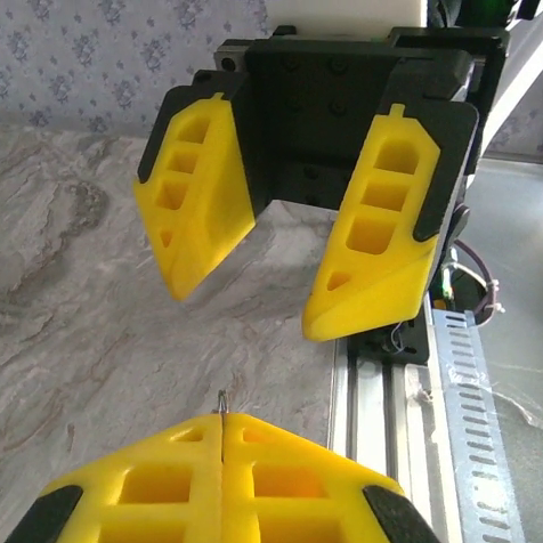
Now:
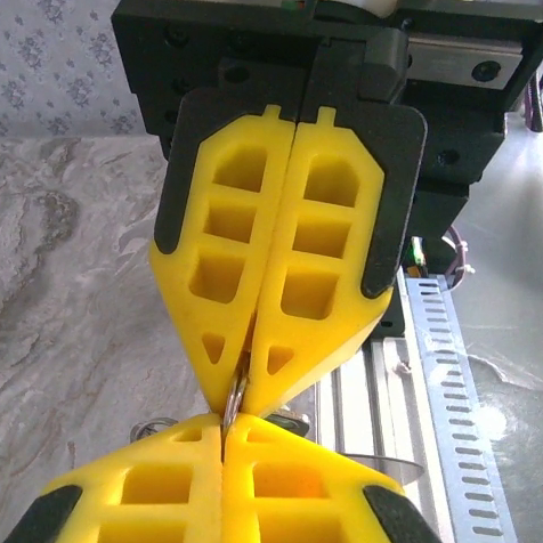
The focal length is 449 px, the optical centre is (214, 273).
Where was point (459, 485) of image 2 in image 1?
[476, 525]
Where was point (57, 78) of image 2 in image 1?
[105, 78]
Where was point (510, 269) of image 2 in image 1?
[541, 314]
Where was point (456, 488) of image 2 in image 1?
[473, 528]
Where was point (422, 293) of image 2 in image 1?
[448, 326]
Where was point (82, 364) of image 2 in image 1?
[93, 349]
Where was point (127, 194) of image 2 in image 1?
hidden
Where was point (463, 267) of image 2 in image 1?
[493, 305]
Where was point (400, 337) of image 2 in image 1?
[423, 365]
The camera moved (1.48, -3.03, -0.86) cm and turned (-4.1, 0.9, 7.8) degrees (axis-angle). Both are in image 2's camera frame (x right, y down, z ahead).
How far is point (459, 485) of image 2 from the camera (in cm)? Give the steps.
Same point in image 1: (476, 525)
Lens distortion: small
Without the rotation = (476, 525) rotated by (4.1, -0.9, -7.8) degrees = (486, 447)
Disparity in y = 447 − 485 = -38 px
Pixels from centre = 447 − 273 = 174 px
Depth = (focal length × move down − pixels from centre × move ahead) ÷ disparity = (449 × (-3.03) − 174 × (-0.86)) ÷ (-38) = (-1360.47 − (-149.64)) ÷ (-38) = -1210.83 ÷ (-38) = 31.9 cm
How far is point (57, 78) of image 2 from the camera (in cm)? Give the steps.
Same point in image 1: (105, 78)
Lens distortion: small
Without the rotation = (105, 78) rotated by (4.1, -0.9, -7.8) degrees = (65, 56)
Disparity in y = 56 − 78 = -22 px
Pixels from centre = 56 − 273 = -217 px
Depth = (focal length × move down − pixels from centre × move ahead) ÷ disparity = (449 × (-3.03) − (-217) × (-0.86)) ÷ (-22) = (-1360.47 − 186.62) ÷ (-22) = -1547.09 ÷ (-22) = 70.3 cm
